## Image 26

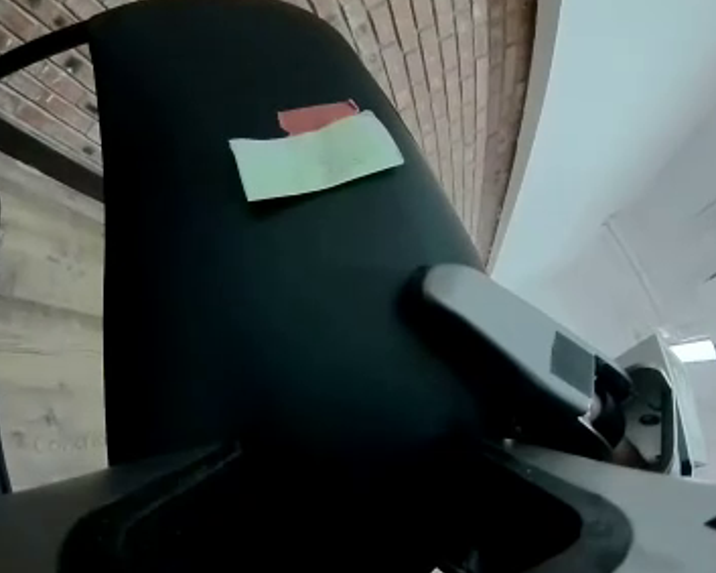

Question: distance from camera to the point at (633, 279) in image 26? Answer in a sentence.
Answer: From where the picture was taken, the point at (633, 279) in image 26 is about 2.40 m away.

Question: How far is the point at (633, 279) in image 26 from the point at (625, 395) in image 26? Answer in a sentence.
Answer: The vector from the point at (633, 279) in image 26 to the point at (625, 395) in image 26 has a length of 3.43 m.

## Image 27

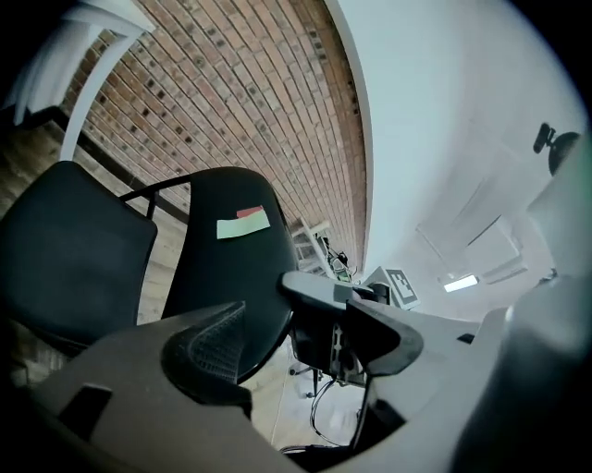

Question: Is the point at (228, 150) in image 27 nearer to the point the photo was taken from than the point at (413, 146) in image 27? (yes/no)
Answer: yes

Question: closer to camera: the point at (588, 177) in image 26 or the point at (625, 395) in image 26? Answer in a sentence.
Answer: Of the point at (588, 177) in image 26 and the point at (625, 395) in image 26, nearest the camera position is the point at (625, 395) in image 26.

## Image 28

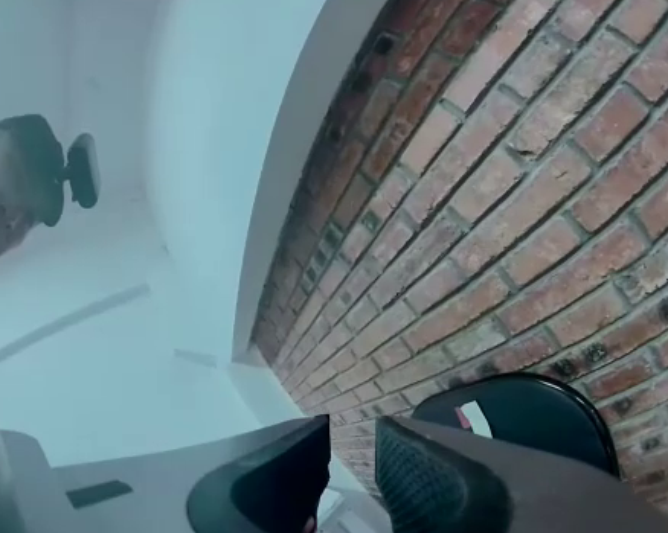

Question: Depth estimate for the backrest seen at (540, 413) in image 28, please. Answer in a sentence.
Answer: The backrest seen at (540, 413) in image 28 lies at roughly 0.21 m from the camera.

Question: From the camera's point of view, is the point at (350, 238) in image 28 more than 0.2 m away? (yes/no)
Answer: yes

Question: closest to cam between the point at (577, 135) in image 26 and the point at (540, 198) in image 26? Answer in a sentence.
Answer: Out of the point at (577, 135) in image 26 and the point at (540, 198) in image 26, closest to the camera is the point at (577, 135) in image 26.

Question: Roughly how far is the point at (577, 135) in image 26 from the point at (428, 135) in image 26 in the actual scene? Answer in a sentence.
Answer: From the point at (577, 135) in image 26 to the point at (428, 135) in image 26 it is 0.69 m.

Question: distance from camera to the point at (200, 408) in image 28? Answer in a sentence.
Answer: By my estimate, the point at (200, 408) in image 28 is 0.90 m from the camera.

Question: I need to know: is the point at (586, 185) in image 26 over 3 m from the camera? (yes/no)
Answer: no

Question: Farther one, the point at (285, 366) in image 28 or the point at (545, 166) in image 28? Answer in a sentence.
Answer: Between the point at (545, 166) in image 28 and the point at (285, 366) in image 28, the one that lies farther from the camera is the point at (285, 366) in image 28.

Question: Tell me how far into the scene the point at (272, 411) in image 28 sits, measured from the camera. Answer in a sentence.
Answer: From the lens, the point at (272, 411) in image 28 is about 0.95 m away.

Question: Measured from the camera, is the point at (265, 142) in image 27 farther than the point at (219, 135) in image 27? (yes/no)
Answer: yes

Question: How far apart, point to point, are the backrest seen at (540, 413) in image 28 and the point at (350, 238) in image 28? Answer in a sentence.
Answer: Measured in 3D, the distance from the backrest seen at (540, 413) in image 28 to the point at (350, 238) in image 28 is 0.45 m.

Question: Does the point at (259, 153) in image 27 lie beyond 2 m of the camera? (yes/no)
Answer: no

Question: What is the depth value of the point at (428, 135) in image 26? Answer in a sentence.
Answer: Along the camera's viewing axis, the point at (428, 135) in image 26 is 1.06 m out.

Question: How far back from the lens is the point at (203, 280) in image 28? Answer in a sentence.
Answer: Seen from the camera, the point at (203, 280) in image 28 lies at a depth of 0.88 m.

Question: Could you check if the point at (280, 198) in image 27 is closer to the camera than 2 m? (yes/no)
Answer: yes

